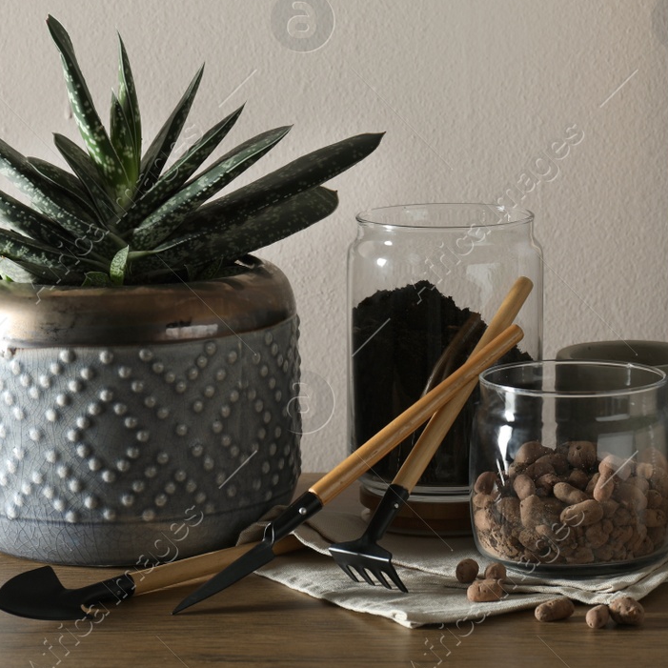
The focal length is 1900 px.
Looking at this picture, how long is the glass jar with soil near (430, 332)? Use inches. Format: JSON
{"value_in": 7.2}
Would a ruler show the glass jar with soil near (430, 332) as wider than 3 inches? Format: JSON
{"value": true}
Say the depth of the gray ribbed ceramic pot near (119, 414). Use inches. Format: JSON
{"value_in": 36.6}
